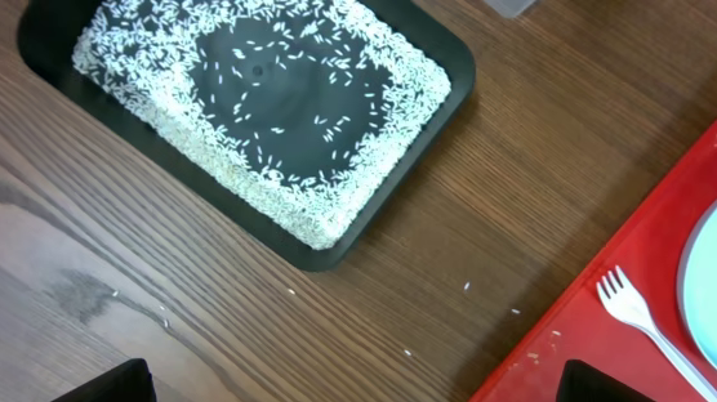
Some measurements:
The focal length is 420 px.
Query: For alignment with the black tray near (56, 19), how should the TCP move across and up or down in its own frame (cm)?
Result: Move 22 centimetres to the left and 8 centimetres up.
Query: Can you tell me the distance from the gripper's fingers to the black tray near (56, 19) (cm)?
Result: 35 centimetres away.
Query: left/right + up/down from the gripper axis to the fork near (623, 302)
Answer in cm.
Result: In the gripper frame, pointing the fingers straight at the fork near (623, 302) calls for a shift of 20 centimetres to the right and 12 centimetres down.
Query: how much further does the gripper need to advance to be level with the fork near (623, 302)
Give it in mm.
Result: Looks like 195 millimetres.
